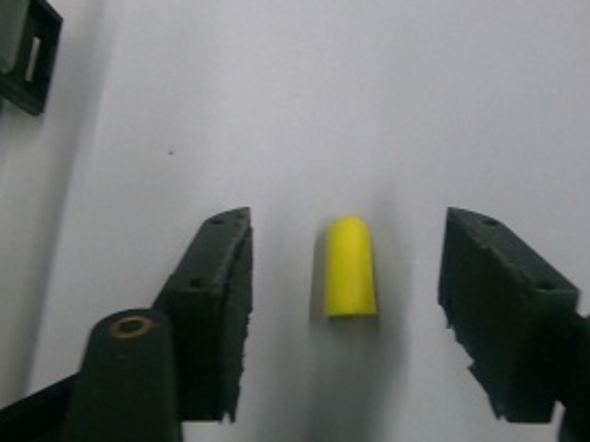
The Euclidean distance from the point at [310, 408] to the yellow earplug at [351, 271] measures 37 millimeters.
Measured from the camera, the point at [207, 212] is 125 millimeters away.
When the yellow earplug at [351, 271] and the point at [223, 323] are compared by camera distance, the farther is the yellow earplug at [351, 271].
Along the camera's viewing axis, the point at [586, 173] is 137 millimeters out.
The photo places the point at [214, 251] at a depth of 78 millimeters.
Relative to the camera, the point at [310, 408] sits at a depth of 119 millimeters.
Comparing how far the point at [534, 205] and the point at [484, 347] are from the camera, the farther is the point at [534, 205].
